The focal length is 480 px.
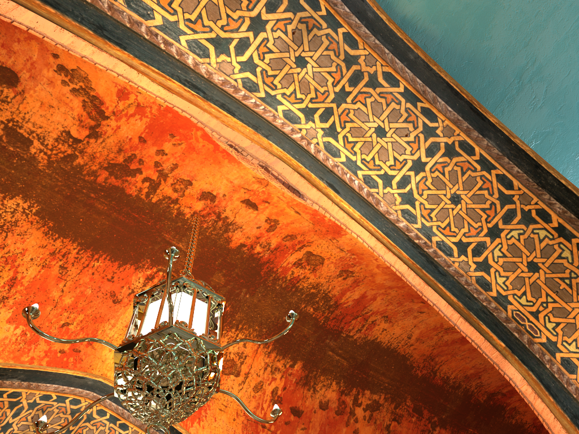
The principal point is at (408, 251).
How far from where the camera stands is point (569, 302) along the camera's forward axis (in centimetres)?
310

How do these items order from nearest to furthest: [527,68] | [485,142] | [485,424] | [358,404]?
[485,142] → [527,68] → [358,404] → [485,424]

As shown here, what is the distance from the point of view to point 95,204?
3744 mm

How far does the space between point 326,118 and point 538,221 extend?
1574 millimetres

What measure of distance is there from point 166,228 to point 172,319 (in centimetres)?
213

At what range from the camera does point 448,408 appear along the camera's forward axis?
591 centimetres

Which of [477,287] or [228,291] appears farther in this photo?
[228,291]

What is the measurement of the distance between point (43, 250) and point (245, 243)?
1446 millimetres

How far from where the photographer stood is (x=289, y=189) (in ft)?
10.8

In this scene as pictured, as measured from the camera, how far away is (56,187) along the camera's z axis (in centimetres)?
360

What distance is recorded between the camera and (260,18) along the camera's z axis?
265 cm

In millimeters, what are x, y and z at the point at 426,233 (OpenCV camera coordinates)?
(139, -124, 3337)

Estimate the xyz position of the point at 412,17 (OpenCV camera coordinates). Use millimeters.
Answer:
(18, -1525, 3134)

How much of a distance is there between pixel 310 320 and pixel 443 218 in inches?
83.4

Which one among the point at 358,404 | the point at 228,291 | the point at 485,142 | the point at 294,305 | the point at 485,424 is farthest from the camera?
the point at 485,424

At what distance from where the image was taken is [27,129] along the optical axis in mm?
3438

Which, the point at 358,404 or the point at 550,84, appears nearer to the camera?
the point at 550,84

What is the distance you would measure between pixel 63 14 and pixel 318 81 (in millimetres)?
1344

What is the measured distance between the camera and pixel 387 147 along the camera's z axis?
3254 millimetres

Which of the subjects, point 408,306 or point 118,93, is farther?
point 408,306

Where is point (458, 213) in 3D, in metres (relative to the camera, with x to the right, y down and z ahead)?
(0.36, -0.26, 3.30)

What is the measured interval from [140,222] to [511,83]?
3112 millimetres

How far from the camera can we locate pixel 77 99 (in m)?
3.36
